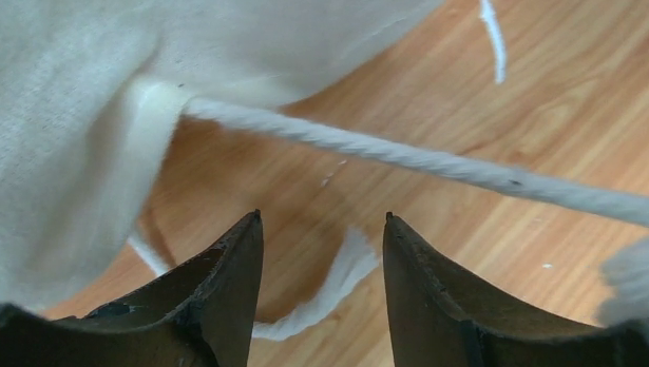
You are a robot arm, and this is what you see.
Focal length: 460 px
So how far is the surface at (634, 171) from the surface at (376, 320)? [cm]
Around 11 cm.

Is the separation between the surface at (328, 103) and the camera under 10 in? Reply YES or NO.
YES.

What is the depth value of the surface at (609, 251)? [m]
Around 0.17 m.

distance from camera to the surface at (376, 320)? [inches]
Around 7 in.

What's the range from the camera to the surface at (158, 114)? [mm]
Around 95 mm.

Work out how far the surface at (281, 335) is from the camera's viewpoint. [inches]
Around 6 in.

